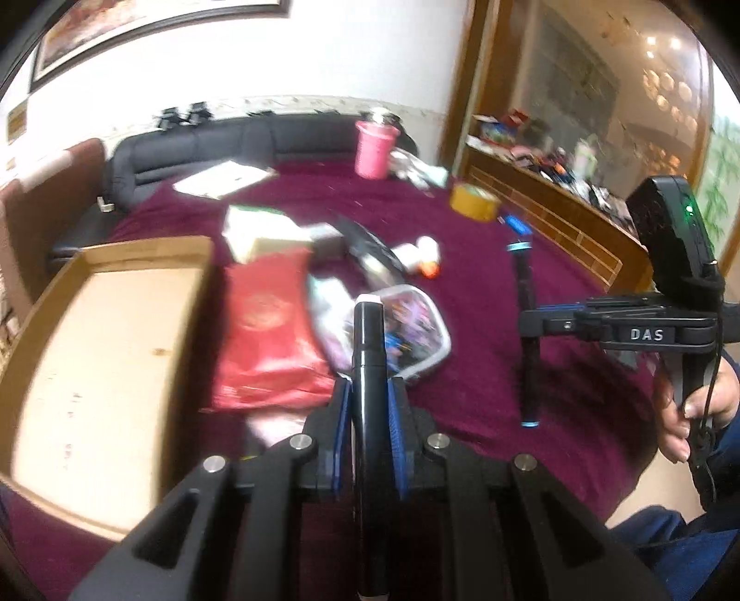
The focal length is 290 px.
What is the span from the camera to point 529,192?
1016 mm

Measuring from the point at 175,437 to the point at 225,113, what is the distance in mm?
1775

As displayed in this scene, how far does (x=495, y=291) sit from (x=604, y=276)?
2.536ft

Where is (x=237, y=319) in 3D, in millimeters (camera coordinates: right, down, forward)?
(-90, 5, 180)

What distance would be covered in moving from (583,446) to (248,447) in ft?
0.870

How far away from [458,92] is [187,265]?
6.106 feet

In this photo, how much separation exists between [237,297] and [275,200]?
341 mm

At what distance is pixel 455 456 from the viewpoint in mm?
68

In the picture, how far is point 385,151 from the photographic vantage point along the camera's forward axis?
1.957 ft

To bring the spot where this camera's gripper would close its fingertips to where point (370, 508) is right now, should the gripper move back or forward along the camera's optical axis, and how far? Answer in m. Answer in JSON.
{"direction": "back", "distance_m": 0.044}

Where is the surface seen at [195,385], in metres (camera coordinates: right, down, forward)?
(-0.128, 0.055, 0.177)

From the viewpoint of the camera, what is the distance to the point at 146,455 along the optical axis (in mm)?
126

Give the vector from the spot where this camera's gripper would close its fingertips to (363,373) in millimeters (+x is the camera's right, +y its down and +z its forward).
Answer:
(-2, -9, -14)

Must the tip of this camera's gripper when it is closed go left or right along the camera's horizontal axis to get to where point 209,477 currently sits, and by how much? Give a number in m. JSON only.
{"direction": "left", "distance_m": 0.042}

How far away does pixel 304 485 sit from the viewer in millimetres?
63

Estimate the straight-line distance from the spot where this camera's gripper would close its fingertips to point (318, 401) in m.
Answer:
0.041

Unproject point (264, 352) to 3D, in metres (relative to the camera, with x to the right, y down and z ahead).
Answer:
(-0.062, 0.024, 0.159)

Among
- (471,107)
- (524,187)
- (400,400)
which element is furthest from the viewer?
(471,107)

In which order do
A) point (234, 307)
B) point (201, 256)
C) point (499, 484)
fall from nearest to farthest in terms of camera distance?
point (499, 484) → point (234, 307) → point (201, 256)

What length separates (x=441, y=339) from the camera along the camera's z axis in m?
0.217

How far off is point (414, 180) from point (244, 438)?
681 mm

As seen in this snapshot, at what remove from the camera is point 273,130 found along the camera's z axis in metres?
1.211

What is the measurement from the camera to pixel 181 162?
3.499 ft

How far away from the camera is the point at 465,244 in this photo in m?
0.432

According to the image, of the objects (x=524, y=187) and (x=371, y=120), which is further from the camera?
(x=524, y=187)

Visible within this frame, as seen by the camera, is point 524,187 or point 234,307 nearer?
point 234,307

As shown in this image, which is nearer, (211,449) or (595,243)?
(211,449)
